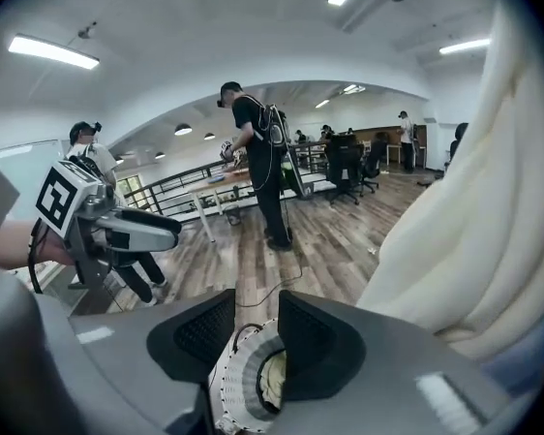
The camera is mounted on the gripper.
**camera to pixel (353, 200) distance pls
In feet, please. Return JSON.**
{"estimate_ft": 7.4}

**camera to pixel (383, 183) distance pls
In feet, please. Return JSON.**
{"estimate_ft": 8.9}

**camera to pixel (174, 226) distance pls
In feet, please. Return JSON.**
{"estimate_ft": 0.7}

**camera to pixel (204, 286) distance pls
In feet, please. Return JSON.**
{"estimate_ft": 3.8}

